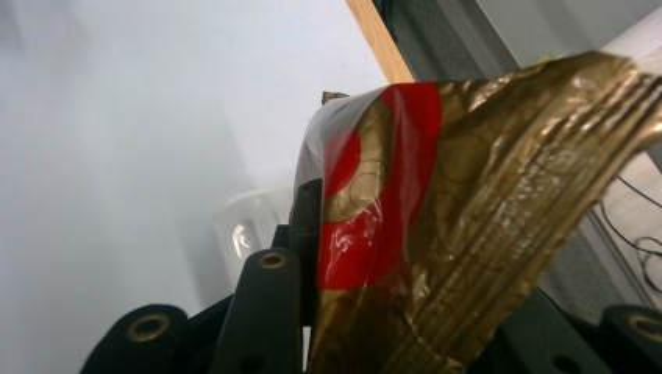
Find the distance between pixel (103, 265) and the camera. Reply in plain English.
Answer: It's roughly 0.28 meters from the lens.
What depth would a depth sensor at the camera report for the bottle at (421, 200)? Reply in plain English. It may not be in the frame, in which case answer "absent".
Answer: absent
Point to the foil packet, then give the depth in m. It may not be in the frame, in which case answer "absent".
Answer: (470, 218), 0.06 meters
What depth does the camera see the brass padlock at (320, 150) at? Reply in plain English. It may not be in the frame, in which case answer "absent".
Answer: absent
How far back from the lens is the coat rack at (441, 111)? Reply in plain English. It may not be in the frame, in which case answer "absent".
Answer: absent
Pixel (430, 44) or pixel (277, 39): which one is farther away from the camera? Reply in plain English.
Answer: Probably pixel (430, 44).
